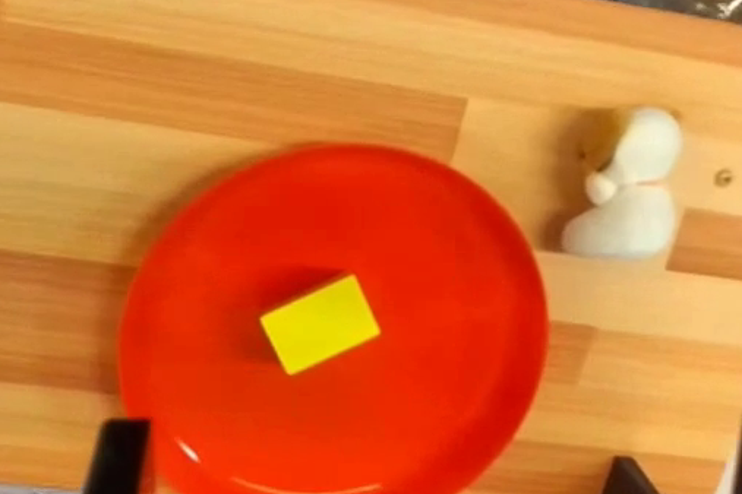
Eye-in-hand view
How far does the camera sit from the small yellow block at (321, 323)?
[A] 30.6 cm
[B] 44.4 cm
[B]
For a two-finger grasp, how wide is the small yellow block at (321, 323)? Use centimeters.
3.0 cm
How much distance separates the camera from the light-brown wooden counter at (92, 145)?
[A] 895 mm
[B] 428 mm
[B]
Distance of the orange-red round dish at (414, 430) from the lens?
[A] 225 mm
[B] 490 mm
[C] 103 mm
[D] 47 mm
[B]
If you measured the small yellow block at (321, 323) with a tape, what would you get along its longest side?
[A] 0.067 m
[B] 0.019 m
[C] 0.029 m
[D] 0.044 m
[D]
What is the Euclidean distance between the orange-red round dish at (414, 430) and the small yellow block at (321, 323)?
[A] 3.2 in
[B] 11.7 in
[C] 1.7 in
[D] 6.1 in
[A]
